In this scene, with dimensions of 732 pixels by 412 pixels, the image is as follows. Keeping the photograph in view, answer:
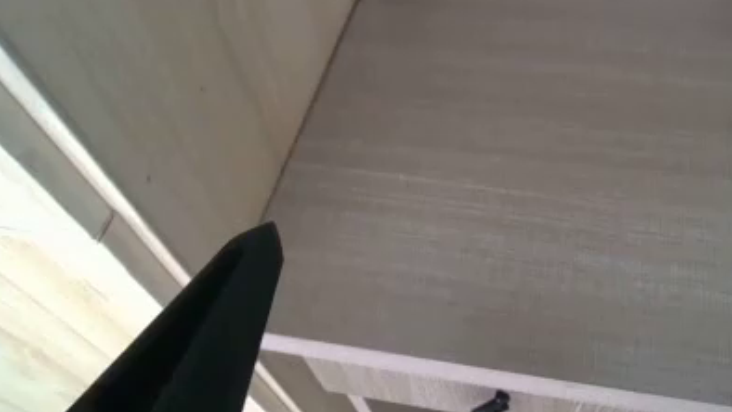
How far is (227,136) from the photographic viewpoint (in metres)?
0.367

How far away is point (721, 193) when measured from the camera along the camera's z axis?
0.372 m

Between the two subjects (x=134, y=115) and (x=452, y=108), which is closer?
(x=134, y=115)

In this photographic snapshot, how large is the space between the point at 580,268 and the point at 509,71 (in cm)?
18.1

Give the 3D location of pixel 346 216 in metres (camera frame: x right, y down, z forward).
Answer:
(-0.011, 0.008, 0.409)

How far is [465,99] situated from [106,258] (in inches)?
10.66

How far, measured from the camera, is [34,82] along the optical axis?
9.29 inches

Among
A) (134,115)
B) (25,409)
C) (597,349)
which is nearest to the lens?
(134,115)

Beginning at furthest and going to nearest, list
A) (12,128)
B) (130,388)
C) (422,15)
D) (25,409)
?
1. (25,409)
2. (422,15)
3. (12,128)
4. (130,388)

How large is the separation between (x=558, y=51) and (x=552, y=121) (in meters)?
0.077

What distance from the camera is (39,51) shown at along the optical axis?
0.781 ft

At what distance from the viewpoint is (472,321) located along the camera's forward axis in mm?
348

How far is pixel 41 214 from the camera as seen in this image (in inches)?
10.86

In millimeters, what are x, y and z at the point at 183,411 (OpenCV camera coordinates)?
(-26, 29, 89)

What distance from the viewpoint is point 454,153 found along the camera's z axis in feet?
1.402

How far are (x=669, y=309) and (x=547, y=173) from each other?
12.3 cm

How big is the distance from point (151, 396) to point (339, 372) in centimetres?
35.1

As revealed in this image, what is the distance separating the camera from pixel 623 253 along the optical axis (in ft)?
1.175

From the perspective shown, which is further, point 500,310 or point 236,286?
point 500,310

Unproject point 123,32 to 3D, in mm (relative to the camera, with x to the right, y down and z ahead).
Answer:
(-99, -71, 279)

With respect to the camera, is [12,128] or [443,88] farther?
[443,88]

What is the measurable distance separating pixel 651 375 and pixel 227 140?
273mm

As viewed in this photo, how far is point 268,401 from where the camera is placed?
472 mm
